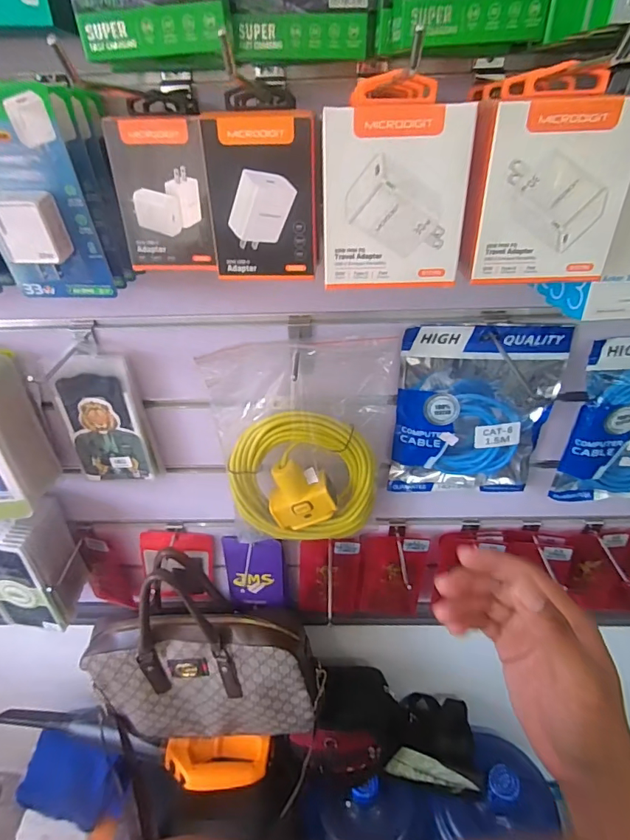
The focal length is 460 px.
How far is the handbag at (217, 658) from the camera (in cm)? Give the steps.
Endpoints: (82, 670), (324, 672)
Actual size ≈ 38.6 cm
Apparent size = √((324 - 82)² + (672 - 670)²) = 242 px
Depth = focal length · actual size / apparent size = 460 · 38.6 / 242 = 73.4 cm
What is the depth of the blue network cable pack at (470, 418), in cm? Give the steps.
Endpoints: (397, 389), (560, 389)
Actual size ≈ 19.1 cm
Apparent size = 560 - 397 = 163 px
Depth = focal length · actual size / apparent size = 460 · 19.1 / 163 = 53.9 cm
